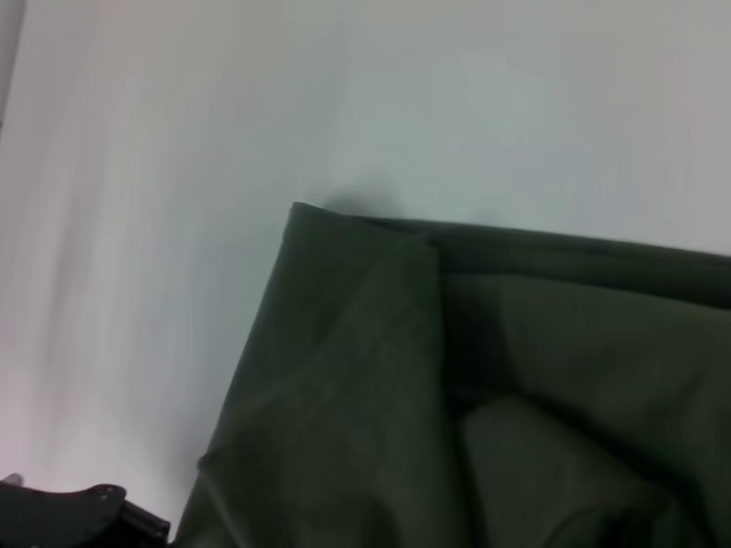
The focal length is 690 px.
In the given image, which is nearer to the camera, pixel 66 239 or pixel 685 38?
pixel 685 38

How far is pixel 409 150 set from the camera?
0.31 meters

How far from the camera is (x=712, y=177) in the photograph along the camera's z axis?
0.22 meters

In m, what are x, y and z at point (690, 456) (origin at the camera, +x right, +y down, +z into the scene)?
(0.096, 0.055, 0.211)

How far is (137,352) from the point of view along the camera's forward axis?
461mm

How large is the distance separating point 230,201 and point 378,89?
0.405 ft

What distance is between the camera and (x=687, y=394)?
0.703ft

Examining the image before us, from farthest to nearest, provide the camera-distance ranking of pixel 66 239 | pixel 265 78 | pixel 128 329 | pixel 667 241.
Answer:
pixel 66 239
pixel 128 329
pixel 265 78
pixel 667 241

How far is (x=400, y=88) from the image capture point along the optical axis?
0.32 m

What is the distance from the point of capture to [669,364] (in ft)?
0.72

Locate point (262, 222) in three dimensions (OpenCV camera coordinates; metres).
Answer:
(-0.061, -0.030, 0.381)

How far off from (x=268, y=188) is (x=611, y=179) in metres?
0.20

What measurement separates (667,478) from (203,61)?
1.199ft

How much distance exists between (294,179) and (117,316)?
200 mm

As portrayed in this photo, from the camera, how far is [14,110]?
2.271 feet

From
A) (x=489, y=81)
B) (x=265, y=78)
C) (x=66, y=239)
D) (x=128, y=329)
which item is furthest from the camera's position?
(x=66, y=239)

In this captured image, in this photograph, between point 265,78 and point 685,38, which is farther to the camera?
point 265,78

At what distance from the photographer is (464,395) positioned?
26.6 centimetres

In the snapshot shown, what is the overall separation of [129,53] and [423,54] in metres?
0.30

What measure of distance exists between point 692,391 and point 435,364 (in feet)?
0.30

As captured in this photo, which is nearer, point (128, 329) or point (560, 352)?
point (560, 352)

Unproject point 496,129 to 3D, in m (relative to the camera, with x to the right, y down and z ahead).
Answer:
(0.050, -0.059, 0.281)

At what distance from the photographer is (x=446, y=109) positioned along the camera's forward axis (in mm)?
300
